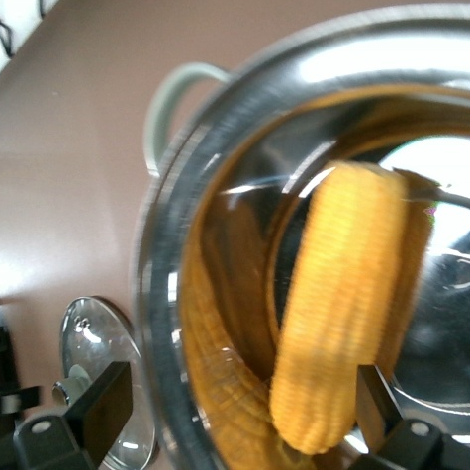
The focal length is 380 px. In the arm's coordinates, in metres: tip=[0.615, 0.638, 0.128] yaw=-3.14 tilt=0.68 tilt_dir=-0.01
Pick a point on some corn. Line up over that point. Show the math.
Corn: at (347, 259)
Going straight down, the gripper lands at: (300, 344)
Gap right in the picture ≈ 0.022 m
Gap up in the picture ≈ 0.044 m
Picture right, in the arm's axes = (cos(yaw), sin(yaw)) = (cos(-3.14), sin(-3.14)) = (-1.000, -0.002)
Picture up, in the arm's axes = (-sin(yaw), cos(yaw)) = (0.002, -1.000)
Move = gap right · picture right + gap up · picture up = 0.022 · (-1.000, -0.002) + 0.044 · (0.002, -1.000) = (-0.022, -0.044) m
Goal = tip + move = (0.615, 0.638) + (-0.022, -0.044) = (0.593, 0.594) m
Distance to move = √((-0.022)² + (-0.044)²) = 0.049 m
Already lined up (within 0.02 m)? 0.049 ≥ 0.02, so no
